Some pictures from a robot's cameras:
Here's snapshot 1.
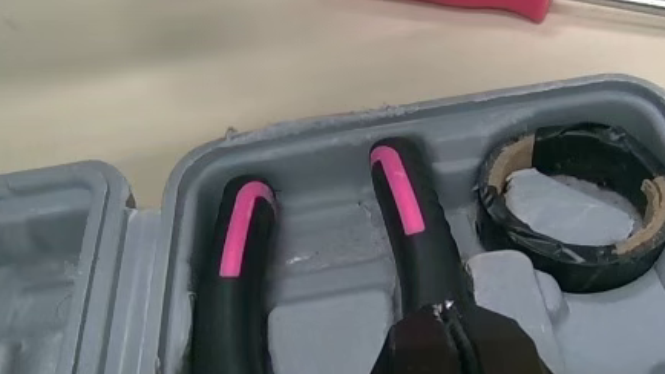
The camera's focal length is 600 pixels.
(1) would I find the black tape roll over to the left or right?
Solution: right
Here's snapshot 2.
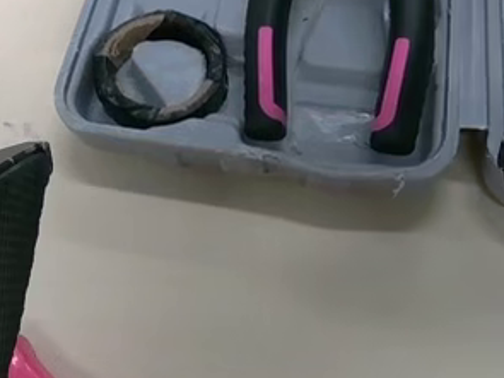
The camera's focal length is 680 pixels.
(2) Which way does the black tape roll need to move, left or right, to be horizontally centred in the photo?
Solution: right
